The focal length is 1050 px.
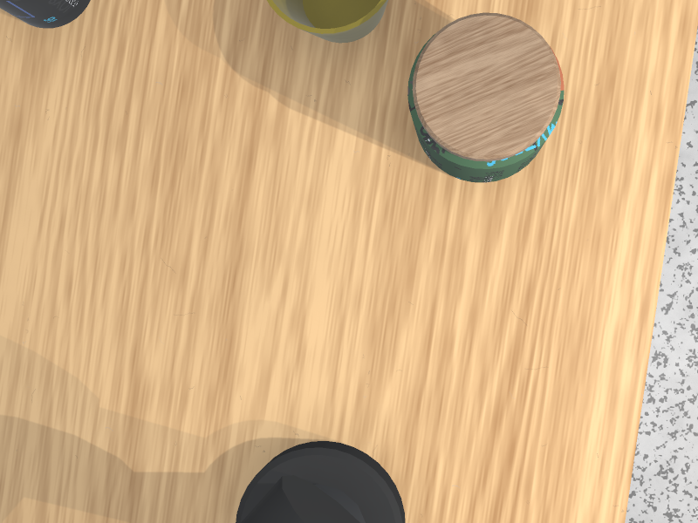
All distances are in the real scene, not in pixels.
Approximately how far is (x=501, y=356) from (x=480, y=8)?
23.2cm

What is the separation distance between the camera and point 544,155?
692mm

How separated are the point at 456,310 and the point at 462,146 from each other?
0.151m

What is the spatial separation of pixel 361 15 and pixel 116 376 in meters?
0.298

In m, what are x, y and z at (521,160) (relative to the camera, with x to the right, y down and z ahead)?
(0.100, -0.058, 0.604)

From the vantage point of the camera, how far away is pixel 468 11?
27.50 inches

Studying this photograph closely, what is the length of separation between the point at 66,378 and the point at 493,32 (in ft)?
1.228

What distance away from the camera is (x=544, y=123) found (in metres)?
0.577

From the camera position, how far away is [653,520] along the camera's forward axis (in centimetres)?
149.4

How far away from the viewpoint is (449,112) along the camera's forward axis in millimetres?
582

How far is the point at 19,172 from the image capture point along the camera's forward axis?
28.73 inches

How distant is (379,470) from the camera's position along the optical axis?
68.3 centimetres

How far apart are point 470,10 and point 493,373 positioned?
0.795 feet

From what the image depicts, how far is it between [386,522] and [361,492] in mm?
24

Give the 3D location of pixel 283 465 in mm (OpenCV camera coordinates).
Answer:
(-42, 131, 672)

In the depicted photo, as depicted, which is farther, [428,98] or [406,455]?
[406,455]

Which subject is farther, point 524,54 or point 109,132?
point 109,132

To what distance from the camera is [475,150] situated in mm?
581

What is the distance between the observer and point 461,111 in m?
0.582

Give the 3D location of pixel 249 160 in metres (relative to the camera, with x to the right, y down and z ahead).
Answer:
(-0.067, -0.069, 0.713)

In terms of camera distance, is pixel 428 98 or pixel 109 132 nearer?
pixel 428 98
